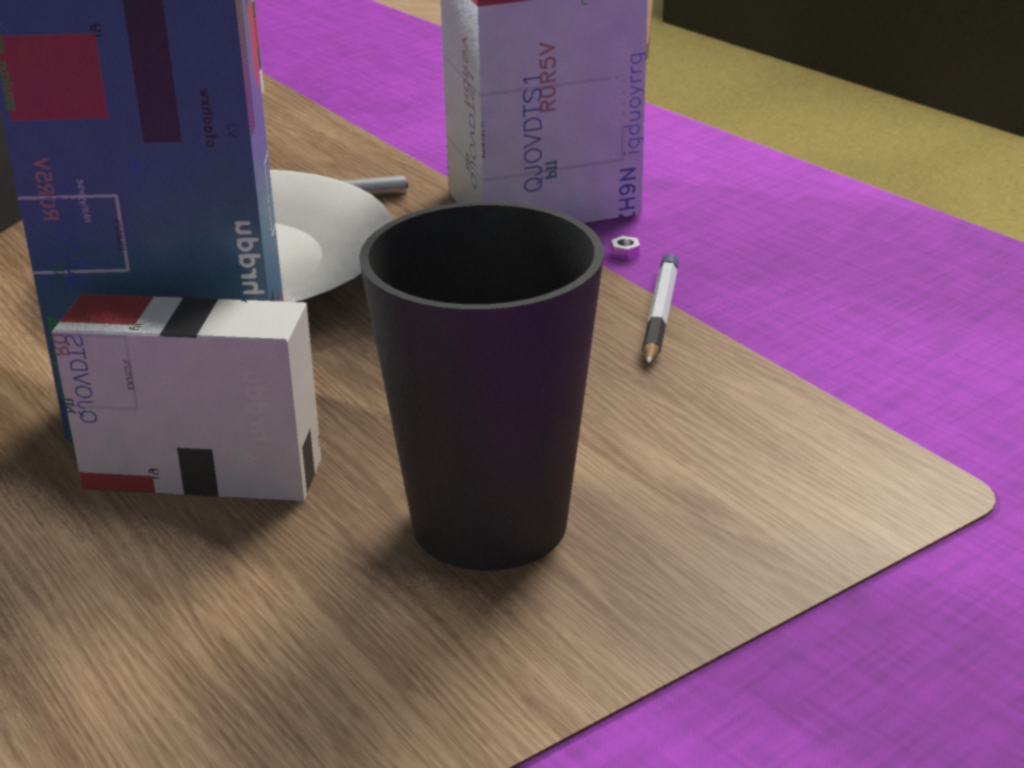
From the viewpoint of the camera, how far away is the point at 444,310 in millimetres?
479

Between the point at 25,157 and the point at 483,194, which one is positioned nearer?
the point at 25,157

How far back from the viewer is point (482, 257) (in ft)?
1.81

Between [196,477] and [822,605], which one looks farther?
[196,477]

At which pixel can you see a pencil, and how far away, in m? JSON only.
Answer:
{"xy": [660, 307], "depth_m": 0.695}

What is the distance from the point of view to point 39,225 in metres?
0.57

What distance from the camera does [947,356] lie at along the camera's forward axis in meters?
0.67

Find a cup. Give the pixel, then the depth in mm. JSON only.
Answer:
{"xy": [485, 371], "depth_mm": 491}

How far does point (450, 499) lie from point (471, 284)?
8.1 centimetres

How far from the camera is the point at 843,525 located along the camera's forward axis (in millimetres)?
564

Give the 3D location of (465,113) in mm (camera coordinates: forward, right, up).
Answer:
(769, -23, 135)

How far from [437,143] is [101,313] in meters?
0.36

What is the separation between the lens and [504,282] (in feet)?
1.82

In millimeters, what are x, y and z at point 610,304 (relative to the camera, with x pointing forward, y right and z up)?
(715, 46, 37)

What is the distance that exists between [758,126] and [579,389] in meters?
2.29

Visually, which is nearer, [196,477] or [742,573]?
[742,573]

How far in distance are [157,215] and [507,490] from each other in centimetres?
17.1

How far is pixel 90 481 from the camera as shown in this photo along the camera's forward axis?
589 mm

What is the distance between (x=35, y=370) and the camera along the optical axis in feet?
2.20
